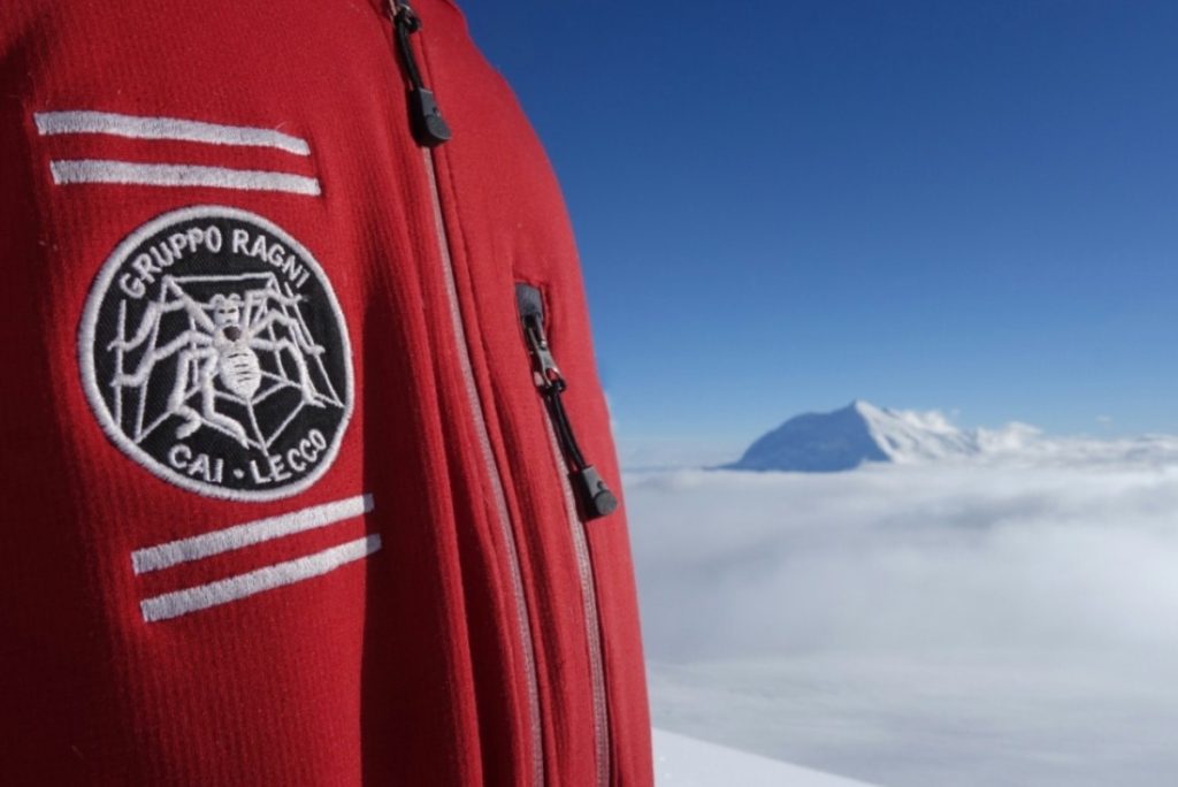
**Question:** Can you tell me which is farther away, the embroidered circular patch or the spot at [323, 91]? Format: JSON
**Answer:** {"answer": "spot at [323, 91]"}

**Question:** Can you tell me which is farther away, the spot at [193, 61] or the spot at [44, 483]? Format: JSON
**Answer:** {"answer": "spot at [193, 61]"}

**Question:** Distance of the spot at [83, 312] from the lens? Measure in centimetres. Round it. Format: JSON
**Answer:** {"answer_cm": 24}

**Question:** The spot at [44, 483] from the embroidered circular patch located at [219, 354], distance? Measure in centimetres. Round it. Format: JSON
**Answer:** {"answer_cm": 5}

